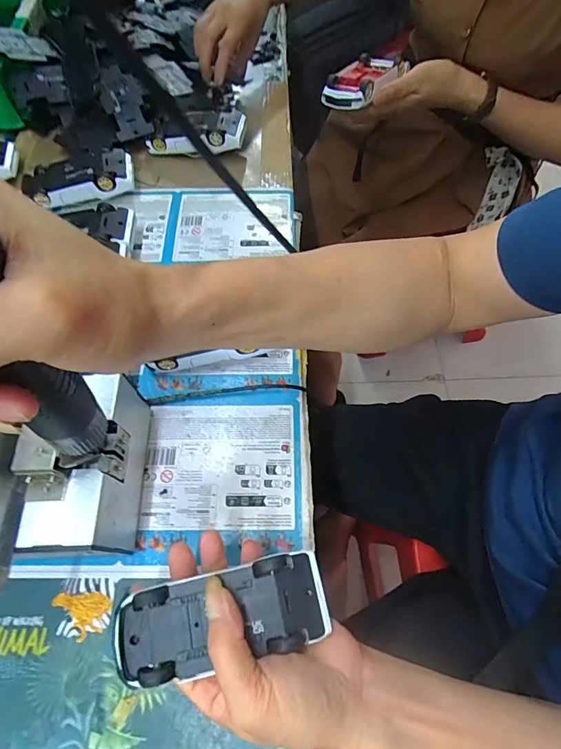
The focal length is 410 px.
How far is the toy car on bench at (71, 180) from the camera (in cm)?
48.8
